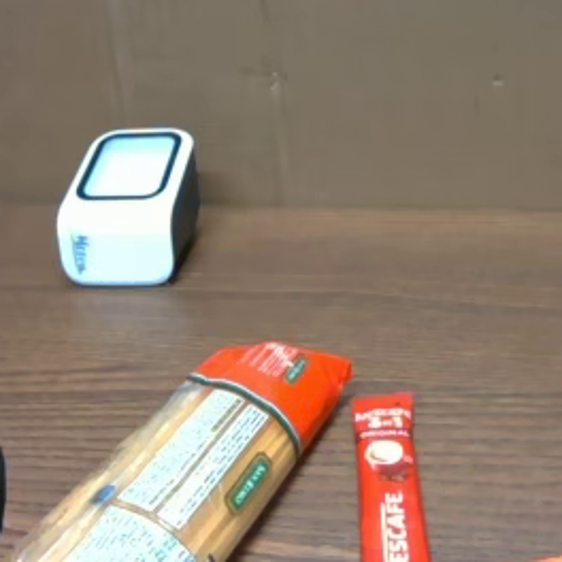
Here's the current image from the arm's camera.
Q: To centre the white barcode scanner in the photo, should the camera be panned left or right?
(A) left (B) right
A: A
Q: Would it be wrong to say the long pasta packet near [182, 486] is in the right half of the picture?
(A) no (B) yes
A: B
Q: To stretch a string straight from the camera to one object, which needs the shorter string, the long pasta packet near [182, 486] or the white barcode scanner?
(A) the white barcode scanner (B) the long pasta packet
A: B
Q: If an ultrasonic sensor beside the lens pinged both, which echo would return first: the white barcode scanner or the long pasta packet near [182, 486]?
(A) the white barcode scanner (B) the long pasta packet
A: B
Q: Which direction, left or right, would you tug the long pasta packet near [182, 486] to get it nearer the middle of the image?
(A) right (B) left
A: A
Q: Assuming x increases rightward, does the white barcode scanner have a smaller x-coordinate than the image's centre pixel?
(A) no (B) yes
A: B
